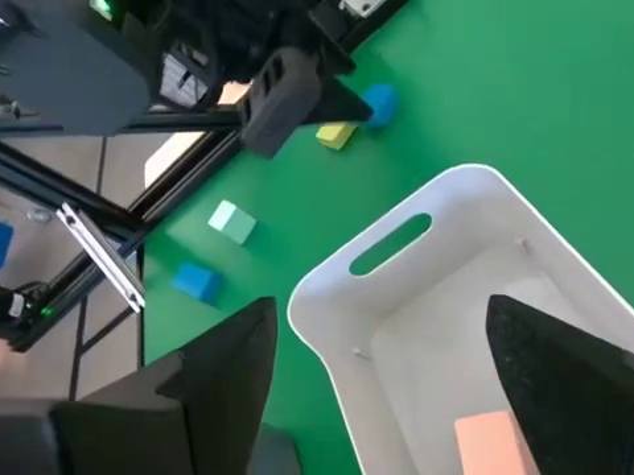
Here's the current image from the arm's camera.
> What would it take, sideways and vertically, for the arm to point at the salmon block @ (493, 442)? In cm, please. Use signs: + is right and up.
[+6.0, -10.1]
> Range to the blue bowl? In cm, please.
not in this picture
